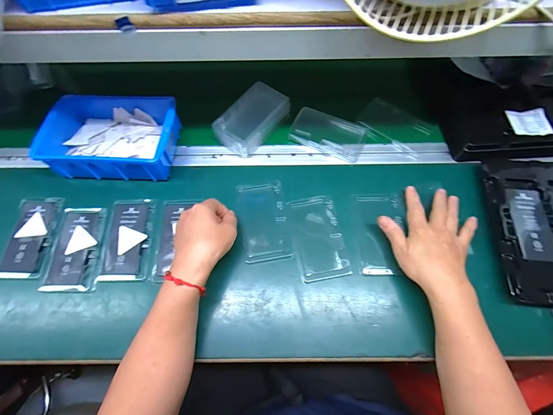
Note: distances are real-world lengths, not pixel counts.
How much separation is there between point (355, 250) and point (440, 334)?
0.474 ft

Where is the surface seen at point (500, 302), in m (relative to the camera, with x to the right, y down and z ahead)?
(0.318, 0.135, 0.403)

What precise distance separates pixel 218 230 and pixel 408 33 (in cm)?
29.7

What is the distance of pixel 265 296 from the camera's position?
40.6cm

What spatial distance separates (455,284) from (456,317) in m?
0.038

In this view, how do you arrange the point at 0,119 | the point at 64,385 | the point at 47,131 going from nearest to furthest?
1. the point at 47,131
2. the point at 0,119
3. the point at 64,385

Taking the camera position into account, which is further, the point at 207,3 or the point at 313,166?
the point at 313,166

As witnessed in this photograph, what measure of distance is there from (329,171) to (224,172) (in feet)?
0.588

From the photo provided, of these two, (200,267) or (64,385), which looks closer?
(200,267)

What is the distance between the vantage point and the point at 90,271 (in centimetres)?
41.7

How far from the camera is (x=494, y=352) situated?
0.324m

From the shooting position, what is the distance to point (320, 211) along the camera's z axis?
1.461 ft

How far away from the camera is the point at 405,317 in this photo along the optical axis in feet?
1.271

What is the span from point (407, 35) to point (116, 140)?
45.2cm

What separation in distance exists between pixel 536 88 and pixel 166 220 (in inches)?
27.08

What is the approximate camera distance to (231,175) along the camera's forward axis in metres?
0.477

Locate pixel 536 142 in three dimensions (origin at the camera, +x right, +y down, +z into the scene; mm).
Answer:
(417, -105, 456)

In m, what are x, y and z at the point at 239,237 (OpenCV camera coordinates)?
(-0.058, 0.046, 0.439)

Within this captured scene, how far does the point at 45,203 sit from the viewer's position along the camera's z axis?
462 mm

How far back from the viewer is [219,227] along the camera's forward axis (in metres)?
0.365

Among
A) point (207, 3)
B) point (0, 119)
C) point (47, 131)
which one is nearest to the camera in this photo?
point (207, 3)

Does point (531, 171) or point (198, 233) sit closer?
point (198, 233)

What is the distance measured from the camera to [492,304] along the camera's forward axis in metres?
0.411
